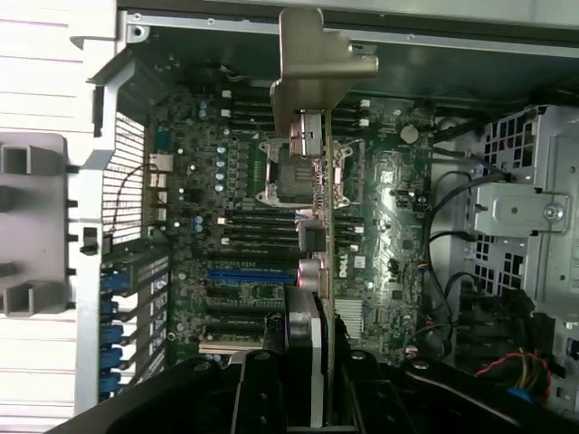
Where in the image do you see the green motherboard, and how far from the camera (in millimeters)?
[226,181], 392 millimeters

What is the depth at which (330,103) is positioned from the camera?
0.116 m

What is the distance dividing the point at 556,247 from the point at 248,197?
0.304 m

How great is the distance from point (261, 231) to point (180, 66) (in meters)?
0.183

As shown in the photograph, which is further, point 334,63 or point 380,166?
point 380,166

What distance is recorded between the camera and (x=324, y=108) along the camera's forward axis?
0.390ft

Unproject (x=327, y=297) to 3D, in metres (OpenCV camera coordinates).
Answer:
(0.014, 0.027, 0.129)

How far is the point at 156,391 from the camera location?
0.284 ft

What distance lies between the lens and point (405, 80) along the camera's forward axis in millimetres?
338

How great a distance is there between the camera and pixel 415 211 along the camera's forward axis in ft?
1.307

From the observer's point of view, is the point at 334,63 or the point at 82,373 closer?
the point at 334,63

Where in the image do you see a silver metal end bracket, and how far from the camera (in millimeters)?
(317, 64), 96 millimeters

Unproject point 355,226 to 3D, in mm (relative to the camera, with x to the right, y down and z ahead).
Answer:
(75, 6, 396)

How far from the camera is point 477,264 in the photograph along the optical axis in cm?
40.6

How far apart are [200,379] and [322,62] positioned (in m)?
0.091

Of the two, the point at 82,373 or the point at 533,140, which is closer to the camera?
the point at 82,373

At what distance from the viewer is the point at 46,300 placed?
0.390 m

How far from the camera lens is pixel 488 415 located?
8.1 centimetres

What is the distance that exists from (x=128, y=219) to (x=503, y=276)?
373 millimetres
